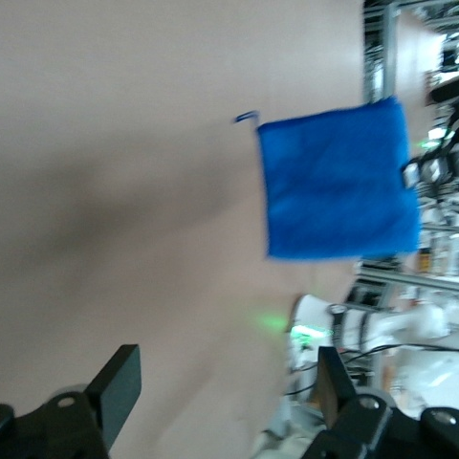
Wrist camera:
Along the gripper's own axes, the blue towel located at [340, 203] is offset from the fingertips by 100 mm right, 74 mm up and 219 mm forward.
